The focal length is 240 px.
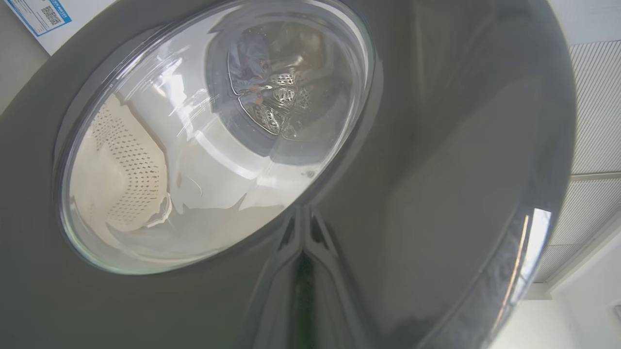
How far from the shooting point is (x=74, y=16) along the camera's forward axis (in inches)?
14.36
